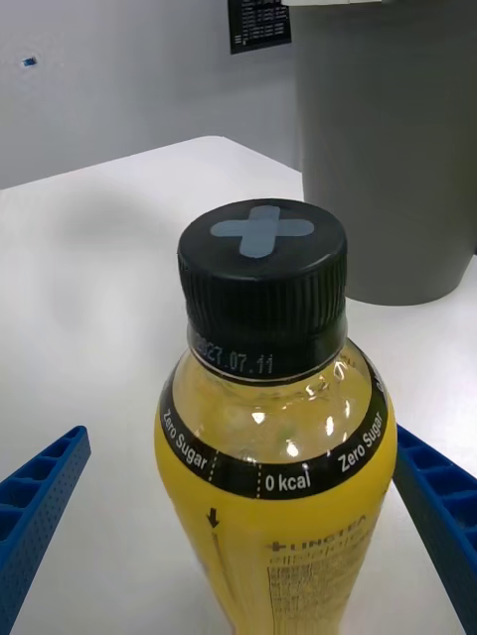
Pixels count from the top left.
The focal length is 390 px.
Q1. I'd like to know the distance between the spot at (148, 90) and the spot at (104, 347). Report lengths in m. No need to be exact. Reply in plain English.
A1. The distance of the spot at (148, 90) from the spot at (104, 347) is about 1.44 m.

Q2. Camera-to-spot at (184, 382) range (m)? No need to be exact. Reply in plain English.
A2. The spot at (184, 382) sits 0.09 m from the camera.

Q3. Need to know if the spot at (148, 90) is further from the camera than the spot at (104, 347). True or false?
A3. true

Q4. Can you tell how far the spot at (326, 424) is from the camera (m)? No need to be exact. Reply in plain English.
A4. Measured from the camera, the spot at (326, 424) is 0.08 m away.

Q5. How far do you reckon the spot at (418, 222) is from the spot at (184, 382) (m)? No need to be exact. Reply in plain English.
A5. The straight-line distance between the spot at (418, 222) and the spot at (184, 382) is 0.27 m.

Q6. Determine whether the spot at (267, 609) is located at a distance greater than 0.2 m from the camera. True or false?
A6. false

